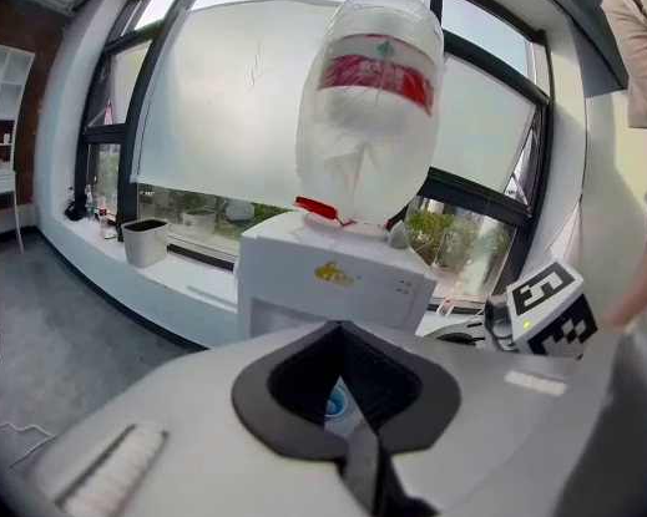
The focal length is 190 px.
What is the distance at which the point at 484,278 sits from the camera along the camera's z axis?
1020 mm

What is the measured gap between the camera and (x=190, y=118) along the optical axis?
78.1 cm

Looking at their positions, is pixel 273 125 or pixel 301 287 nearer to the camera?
pixel 301 287

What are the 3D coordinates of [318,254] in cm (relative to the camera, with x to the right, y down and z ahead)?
(-0.7, -0.5, 25.4)

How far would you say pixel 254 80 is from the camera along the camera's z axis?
2.262 feet

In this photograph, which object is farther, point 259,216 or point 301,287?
point 259,216

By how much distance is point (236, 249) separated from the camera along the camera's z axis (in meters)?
1.085

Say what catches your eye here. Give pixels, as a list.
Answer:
- big clear upturned bottle (369,104)
- white water dispenser (330,277)

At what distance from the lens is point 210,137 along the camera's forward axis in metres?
0.819

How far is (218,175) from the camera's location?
893mm

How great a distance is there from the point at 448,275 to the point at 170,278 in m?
1.526

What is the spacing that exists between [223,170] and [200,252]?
485 mm

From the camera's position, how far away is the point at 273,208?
966 mm

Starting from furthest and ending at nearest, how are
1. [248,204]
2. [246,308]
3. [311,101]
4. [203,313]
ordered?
[248,204], [203,313], [246,308], [311,101]

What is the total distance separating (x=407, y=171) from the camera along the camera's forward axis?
0.263 metres

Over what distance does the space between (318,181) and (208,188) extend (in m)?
0.958

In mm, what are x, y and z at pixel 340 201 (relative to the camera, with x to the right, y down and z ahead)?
(24, -82, 259)

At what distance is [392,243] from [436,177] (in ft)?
2.261
